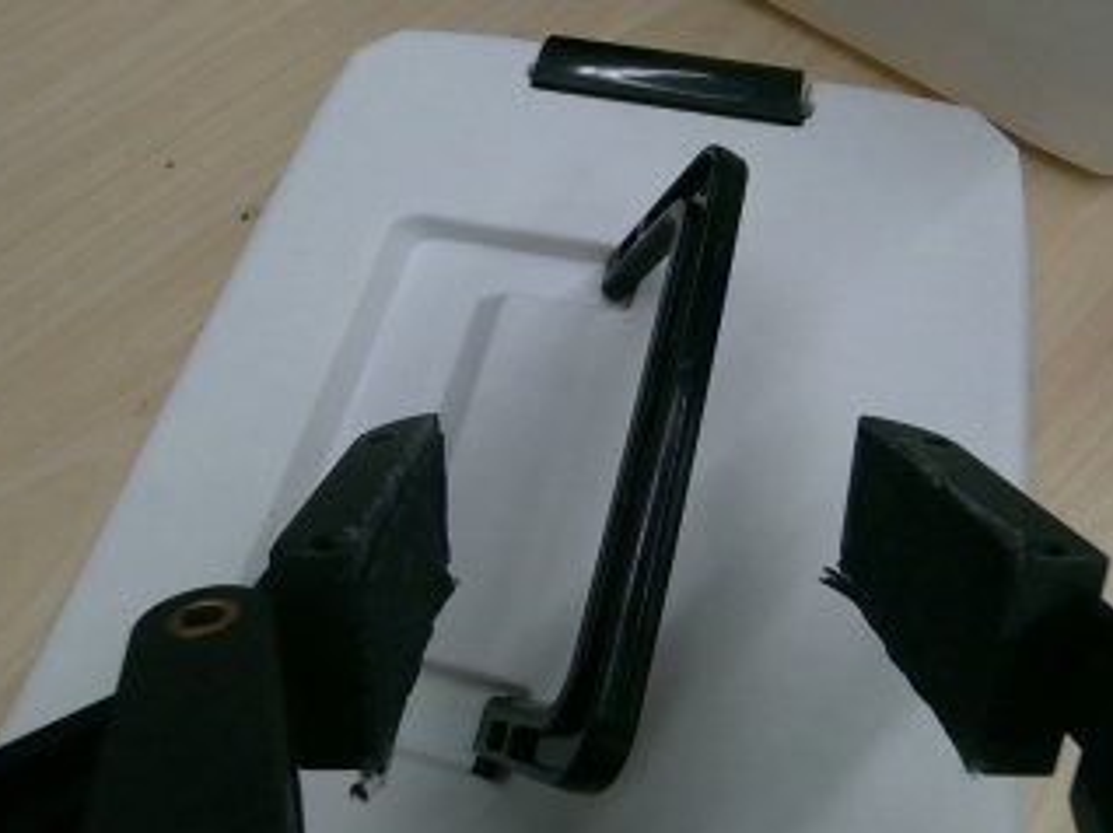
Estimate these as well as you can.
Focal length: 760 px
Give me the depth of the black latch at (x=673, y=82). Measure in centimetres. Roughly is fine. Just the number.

19

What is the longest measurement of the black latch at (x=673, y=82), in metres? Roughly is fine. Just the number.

0.07

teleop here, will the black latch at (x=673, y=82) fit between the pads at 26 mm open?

Yes.

